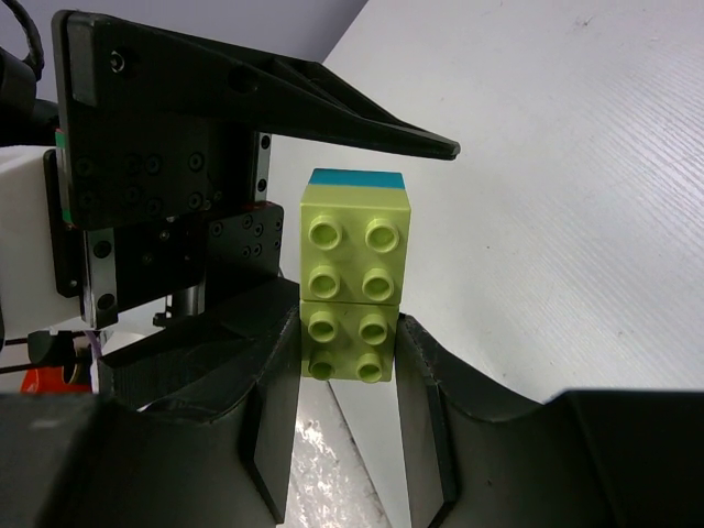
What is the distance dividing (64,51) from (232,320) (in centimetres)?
10.4

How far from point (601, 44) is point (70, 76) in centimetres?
39.6

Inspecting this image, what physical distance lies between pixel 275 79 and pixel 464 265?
0.985ft

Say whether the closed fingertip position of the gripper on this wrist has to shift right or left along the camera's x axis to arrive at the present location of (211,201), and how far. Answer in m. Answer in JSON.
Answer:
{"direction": "left", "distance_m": 0.055}

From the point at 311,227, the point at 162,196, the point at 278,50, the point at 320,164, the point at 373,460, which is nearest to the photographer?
the point at 311,227

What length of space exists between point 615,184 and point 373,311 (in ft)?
0.933

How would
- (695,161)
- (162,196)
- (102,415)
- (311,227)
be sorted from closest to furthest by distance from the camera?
(102,415), (311,227), (162,196), (695,161)

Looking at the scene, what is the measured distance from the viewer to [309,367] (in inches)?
5.54

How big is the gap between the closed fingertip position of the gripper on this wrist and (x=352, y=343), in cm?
1.1

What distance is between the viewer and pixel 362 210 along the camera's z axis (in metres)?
0.122

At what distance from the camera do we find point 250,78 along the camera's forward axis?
0.133 m

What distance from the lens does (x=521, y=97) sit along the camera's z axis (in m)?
0.394

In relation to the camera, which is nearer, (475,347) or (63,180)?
(63,180)

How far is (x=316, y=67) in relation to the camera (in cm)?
18.3

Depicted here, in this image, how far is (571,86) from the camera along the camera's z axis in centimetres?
36.6

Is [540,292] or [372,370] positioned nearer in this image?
[372,370]

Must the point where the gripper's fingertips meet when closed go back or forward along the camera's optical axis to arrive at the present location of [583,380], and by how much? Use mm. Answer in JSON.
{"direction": "forward", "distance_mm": 167}

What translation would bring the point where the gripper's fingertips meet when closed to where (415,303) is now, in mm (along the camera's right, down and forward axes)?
(66, 19, 277)

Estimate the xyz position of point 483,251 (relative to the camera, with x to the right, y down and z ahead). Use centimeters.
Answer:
(12.2, -1.0, 38.9)

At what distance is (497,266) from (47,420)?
37.7cm

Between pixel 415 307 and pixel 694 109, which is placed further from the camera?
pixel 415 307

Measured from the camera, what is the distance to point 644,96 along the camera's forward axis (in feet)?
1.071

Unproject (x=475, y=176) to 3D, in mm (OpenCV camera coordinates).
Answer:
(121, -81, 410)

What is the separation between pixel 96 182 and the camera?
12.9 centimetres

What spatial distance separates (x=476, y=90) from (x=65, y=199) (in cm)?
39.7

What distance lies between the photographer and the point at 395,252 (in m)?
0.127

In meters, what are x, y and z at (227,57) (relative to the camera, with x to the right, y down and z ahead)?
(-0.036, -0.060, 0.127)
